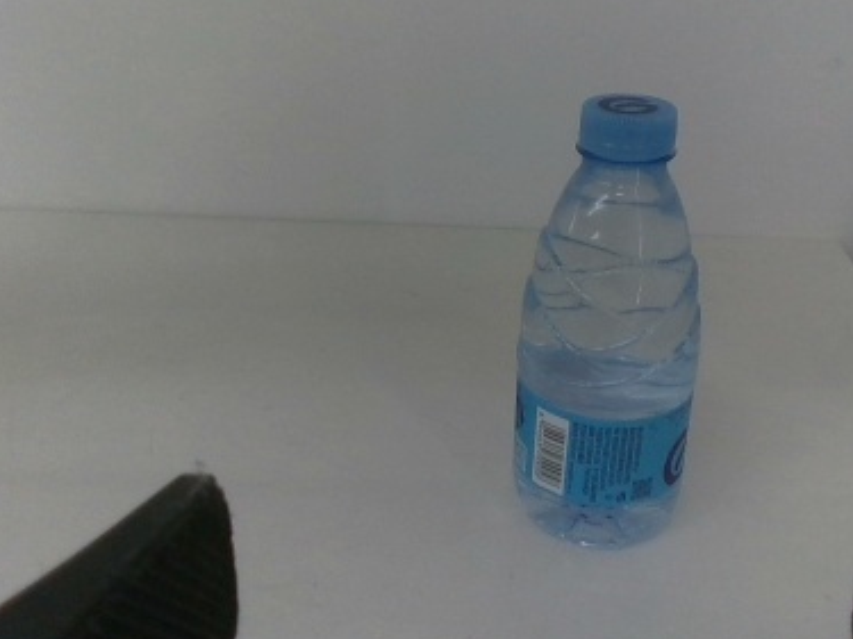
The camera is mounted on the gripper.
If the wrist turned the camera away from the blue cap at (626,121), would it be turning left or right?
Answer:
Left
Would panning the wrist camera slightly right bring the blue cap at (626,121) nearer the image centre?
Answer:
Yes
